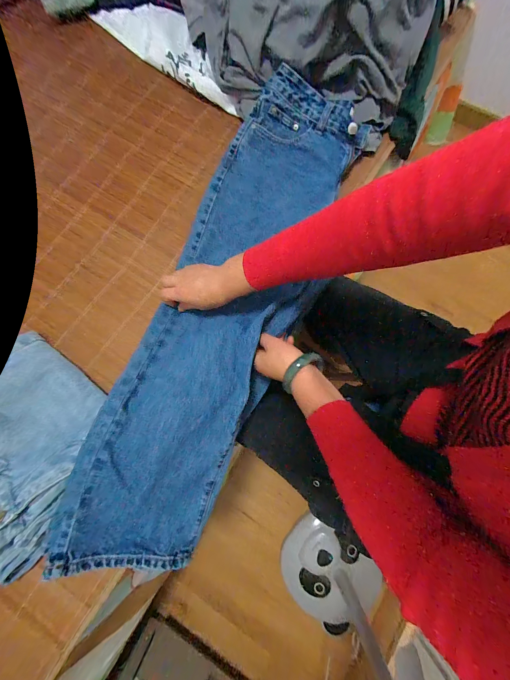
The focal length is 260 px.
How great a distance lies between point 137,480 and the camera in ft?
1.220

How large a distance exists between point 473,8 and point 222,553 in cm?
161.5

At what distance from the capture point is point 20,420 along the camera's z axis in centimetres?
39.7

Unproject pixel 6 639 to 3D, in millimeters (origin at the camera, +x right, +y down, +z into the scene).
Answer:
(-349, 421, 372)

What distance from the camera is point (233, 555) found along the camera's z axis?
0.877 metres

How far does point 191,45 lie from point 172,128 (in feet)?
0.666

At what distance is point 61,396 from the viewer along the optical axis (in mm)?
409

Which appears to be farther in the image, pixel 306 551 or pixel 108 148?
pixel 306 551

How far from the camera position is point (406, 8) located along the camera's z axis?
18.03 inches

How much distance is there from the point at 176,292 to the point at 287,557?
0.892 meters

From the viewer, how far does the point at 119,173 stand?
1.737 ft

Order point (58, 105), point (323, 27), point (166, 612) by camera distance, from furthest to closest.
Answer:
point (166, 612) → point (58, 105) → point (323, 27)

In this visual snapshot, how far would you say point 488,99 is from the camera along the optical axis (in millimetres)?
828

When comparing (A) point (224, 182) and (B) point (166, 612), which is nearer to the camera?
(A) point (224, 182)

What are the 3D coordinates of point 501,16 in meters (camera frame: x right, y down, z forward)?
(0.596, -0.782, 0.640)

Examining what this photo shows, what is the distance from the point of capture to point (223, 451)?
1.328 ft

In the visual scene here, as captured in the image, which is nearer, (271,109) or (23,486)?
(23,486)

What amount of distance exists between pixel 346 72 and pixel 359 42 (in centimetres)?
4.0

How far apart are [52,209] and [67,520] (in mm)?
538

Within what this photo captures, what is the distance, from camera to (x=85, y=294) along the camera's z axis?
0.480m

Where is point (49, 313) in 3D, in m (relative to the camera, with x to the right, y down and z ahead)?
(-0.362, -0.046, 0.466)

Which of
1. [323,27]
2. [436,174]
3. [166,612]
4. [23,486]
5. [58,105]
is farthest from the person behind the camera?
[166,612]

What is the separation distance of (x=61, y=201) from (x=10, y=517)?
53.7 centimetres
